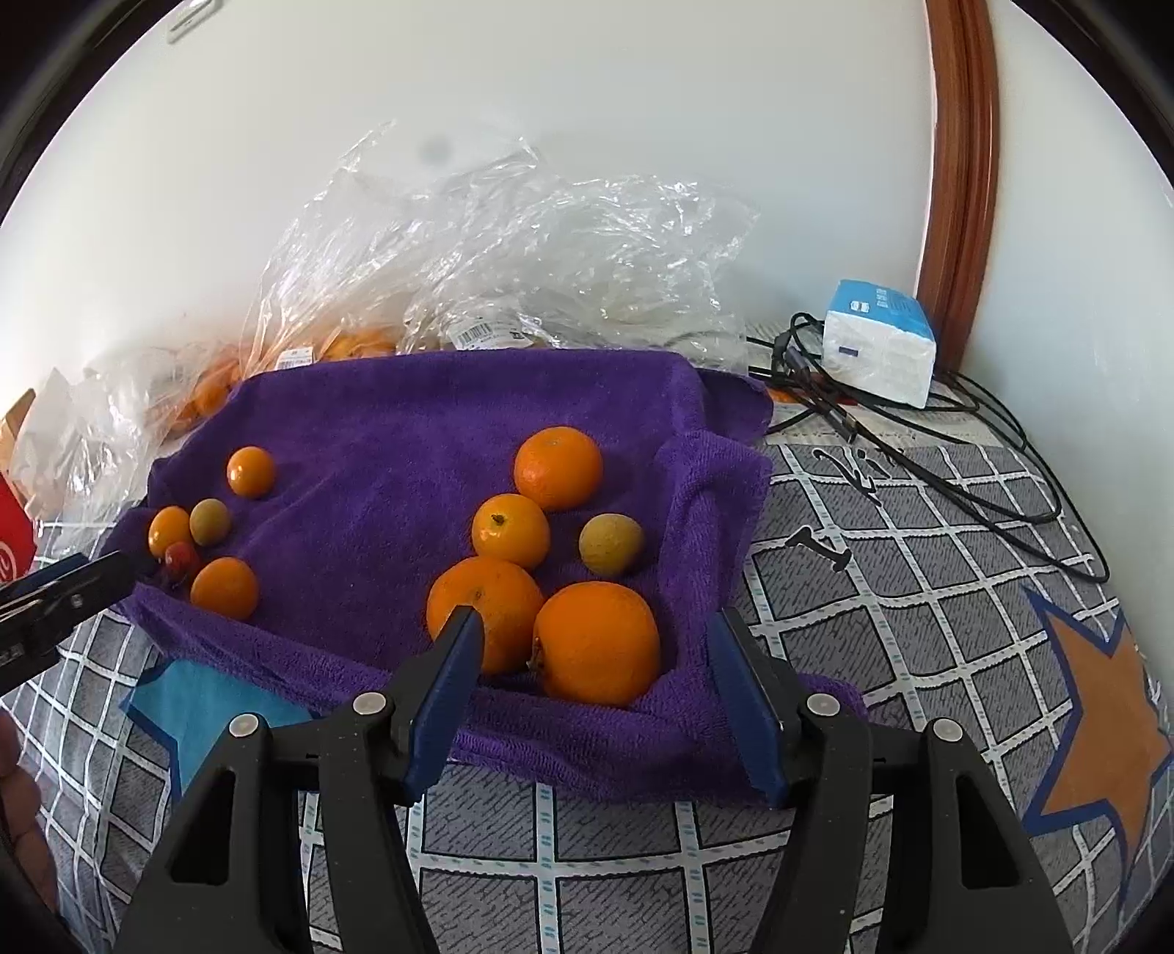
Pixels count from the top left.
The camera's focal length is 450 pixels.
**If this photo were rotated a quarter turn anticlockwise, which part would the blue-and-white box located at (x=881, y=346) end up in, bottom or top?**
Top

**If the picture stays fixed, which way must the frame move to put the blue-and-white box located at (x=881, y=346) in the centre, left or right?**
Right

